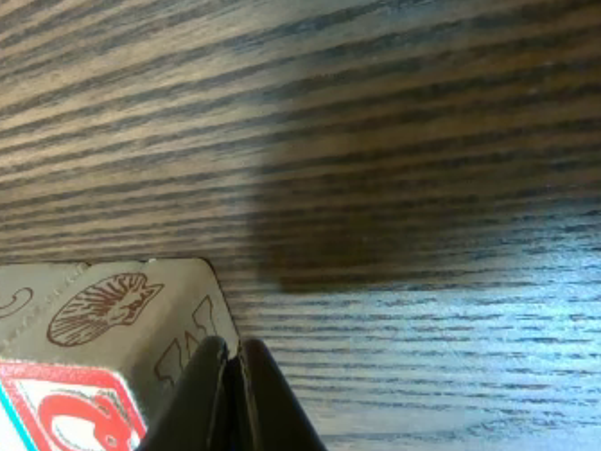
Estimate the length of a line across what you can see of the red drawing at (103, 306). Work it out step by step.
Actual size ≈ 2.1 cm
Edges: (49, 330), (158, 284)
Apparent size = √((158 - 49)² + (330 - 284)²) = 118 px
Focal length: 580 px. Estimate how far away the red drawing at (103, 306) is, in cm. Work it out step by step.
Depth = focal length · actual size / apparent size = 580 · 2.1 / 118 = 10.3 cm
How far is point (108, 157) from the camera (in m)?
0.109
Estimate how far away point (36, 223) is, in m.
0.125
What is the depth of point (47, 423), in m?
0.100
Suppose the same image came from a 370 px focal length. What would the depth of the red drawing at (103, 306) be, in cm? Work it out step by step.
Depth = focal length · actual size / apparent size = 370 · 2.1 / 118 = 6.6 cm
